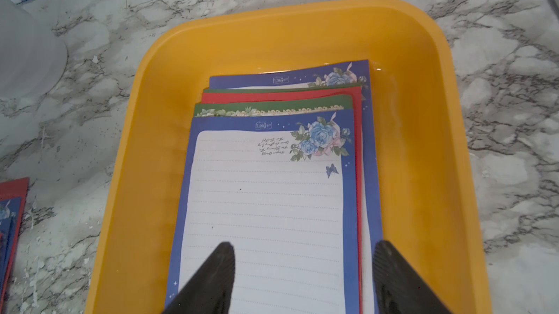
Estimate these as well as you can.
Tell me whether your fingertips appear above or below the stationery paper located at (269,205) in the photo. In the photo, the fingertips are below the stationery paper located at (269,205).
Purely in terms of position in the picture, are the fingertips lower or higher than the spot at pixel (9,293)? The fingertips are higher in the picture.
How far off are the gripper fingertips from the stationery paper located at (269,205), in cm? Distance is 12.1cm.
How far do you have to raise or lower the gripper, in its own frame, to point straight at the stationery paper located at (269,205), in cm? It's 6.8cm down in the gripper's frame.
